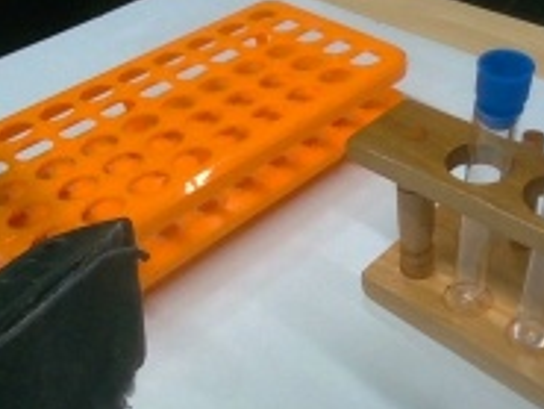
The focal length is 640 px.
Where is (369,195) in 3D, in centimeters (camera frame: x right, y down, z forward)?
(5.2, -0.5, 33.1)

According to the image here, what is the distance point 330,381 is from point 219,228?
92mm

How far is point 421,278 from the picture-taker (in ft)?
0.86

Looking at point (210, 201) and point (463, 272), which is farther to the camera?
point (210, 201)

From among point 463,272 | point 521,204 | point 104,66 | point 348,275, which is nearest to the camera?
point 521,204

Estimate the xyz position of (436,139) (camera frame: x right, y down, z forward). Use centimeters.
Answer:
(5.7, -2.2, 21.6)

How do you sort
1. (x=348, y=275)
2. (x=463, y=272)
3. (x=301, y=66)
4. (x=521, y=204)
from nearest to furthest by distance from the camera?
(x=521, y=204) → (x=463, y=272) → (x=348, y=275) → (x=301, y=66)

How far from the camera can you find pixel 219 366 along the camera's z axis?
26.8cm

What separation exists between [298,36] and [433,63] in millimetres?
103

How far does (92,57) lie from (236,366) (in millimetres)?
317

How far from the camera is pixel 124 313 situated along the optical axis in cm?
8.6

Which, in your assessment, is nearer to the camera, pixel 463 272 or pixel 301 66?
pixel 463 272

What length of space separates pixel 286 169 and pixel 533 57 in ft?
0.77

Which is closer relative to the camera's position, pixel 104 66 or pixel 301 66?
pixel 301 66

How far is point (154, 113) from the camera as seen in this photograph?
0.33 m

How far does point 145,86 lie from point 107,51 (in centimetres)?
16.8

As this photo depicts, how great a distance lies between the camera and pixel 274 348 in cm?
26.9

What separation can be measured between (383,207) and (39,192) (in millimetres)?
157

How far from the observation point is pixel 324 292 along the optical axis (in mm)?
286

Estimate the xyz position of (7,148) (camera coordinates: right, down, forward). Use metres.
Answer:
(-0.122, -0.026, 0.328)

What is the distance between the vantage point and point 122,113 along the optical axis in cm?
35.4

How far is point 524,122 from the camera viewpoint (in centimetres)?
35.5

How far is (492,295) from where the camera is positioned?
0.809 feet
